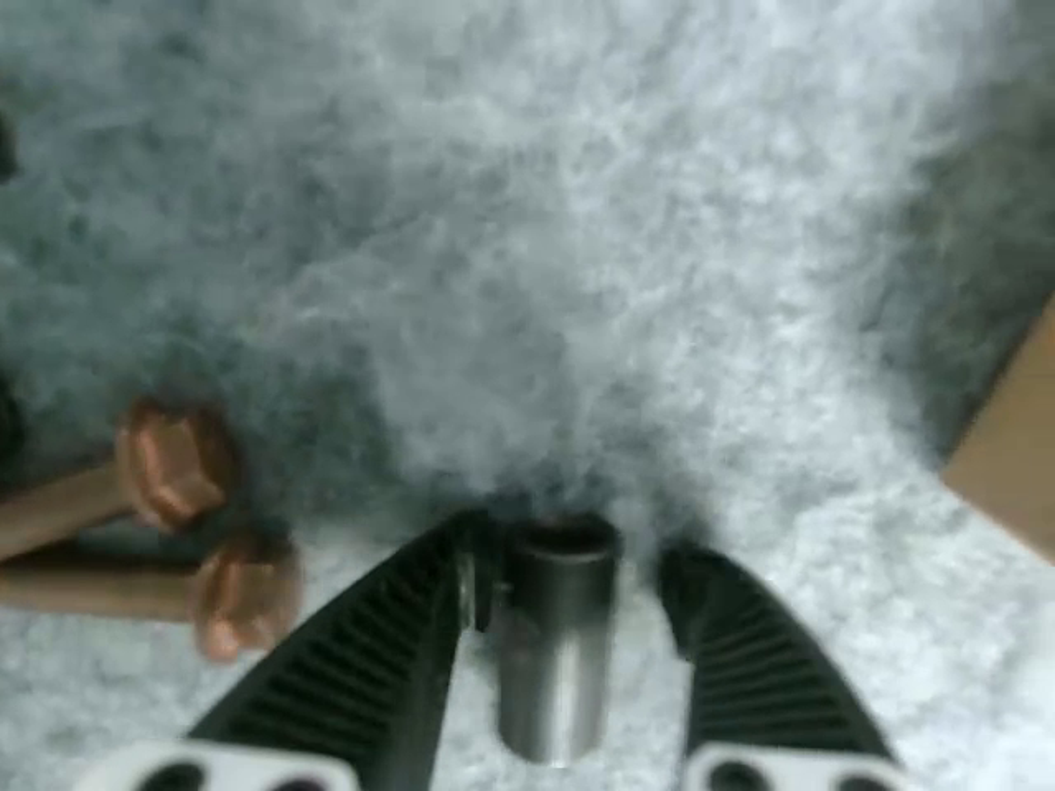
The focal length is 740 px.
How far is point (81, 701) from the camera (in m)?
0.125
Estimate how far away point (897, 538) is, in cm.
11.5
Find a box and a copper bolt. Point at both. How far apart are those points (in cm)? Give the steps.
Box: at (1001, 465), depth ≈ 9.9 cm
Copper bolt: at (239, 600), depth ≈ 10.6 cm
Gap in the image plane ≈ 10.5 cm
Depth gap = 10.6 - 9.9 = 0.7 cm
Distance = √(gap in the image plane² + depth gap²) = √(10.5² + 0.7²) = 10.5 cm
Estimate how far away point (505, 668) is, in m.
0.113
